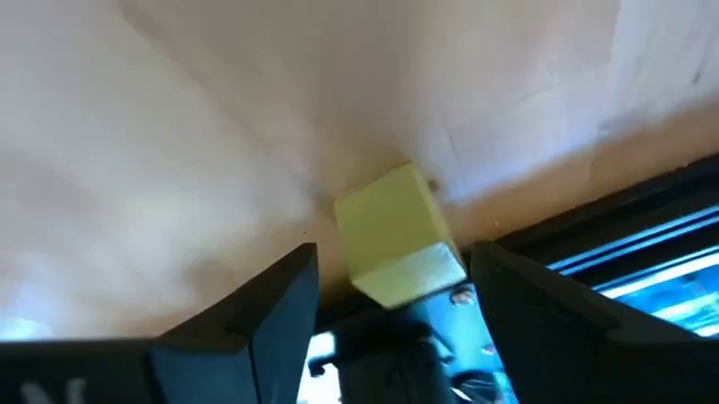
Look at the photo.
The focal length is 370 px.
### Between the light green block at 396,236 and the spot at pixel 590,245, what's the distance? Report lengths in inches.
roughly 3.9 inches

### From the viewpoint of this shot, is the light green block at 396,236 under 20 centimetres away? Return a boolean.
true

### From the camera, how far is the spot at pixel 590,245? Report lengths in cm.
Its depth is about 15.2 centimetres.

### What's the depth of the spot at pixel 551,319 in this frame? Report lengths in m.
About 0.069 metres.

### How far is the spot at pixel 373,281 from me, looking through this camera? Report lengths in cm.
Looks like 10.5 centimetres.

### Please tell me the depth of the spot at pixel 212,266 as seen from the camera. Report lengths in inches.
5.3 inches.

